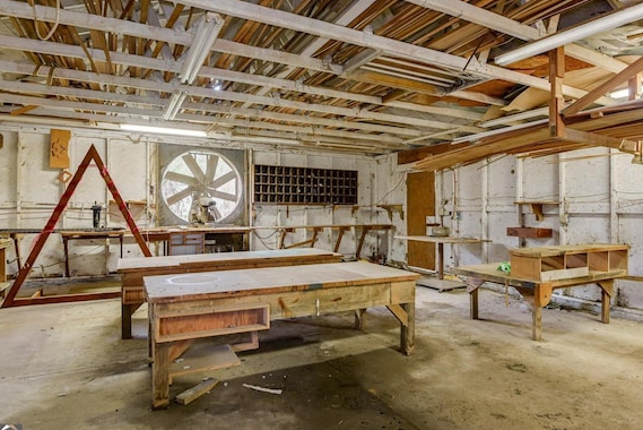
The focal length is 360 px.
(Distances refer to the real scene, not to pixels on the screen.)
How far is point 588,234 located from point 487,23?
4.04m

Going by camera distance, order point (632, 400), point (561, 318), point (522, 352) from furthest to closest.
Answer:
point (561, 318) > point (522, 352) > point (632, 400)

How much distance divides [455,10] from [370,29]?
617mm

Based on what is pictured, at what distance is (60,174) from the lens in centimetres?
610

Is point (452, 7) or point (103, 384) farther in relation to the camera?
point (103, 384)

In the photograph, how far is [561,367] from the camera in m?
3.07

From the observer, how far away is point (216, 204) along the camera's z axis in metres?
7.29

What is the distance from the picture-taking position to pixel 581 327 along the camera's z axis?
4.16 meters

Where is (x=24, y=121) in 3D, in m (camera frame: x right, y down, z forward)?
(-4.77, -1.50, 5.54)

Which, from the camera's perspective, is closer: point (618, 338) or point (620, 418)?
point (620, 418)

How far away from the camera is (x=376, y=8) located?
2349 millimetres

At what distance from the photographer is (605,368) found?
307 cm

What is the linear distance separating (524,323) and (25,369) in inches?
195

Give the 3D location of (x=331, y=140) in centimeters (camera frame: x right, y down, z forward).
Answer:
(20, -147, 702)

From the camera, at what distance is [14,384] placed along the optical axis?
2598 mm

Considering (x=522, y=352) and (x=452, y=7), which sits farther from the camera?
(x=522, y=352)

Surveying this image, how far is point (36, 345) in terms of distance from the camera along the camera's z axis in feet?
10.9

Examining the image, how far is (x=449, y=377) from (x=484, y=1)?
2690mm

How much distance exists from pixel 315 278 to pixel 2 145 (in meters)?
6.28

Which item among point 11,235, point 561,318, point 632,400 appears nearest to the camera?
point 632,400

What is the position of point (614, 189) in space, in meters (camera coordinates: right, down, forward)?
(3.81, -0.34, 4.74)

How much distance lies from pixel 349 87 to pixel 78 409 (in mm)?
3771

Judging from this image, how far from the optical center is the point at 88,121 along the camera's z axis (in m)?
5.70
